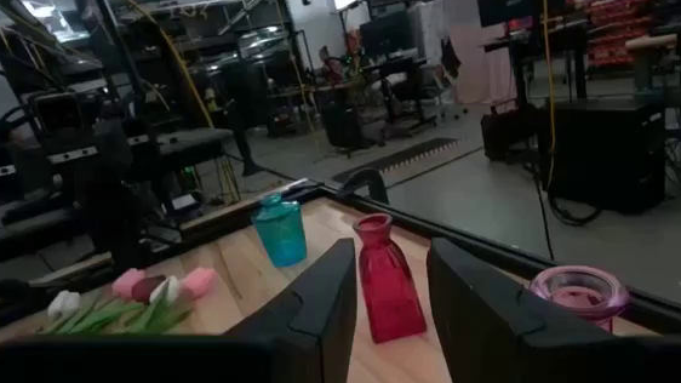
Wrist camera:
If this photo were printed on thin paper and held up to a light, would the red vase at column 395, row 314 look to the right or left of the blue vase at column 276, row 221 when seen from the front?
Right.
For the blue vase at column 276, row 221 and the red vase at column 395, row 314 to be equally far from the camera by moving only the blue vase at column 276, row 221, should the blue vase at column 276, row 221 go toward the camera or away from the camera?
Toward the camera.
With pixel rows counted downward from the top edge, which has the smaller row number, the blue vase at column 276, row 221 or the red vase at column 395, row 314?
The blue vase.
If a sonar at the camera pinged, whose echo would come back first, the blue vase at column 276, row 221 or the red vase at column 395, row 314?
The red vase.
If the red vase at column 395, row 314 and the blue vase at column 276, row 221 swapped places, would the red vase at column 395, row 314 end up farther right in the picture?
No.
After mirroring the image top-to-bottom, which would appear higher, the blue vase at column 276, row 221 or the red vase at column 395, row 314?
The red vase.
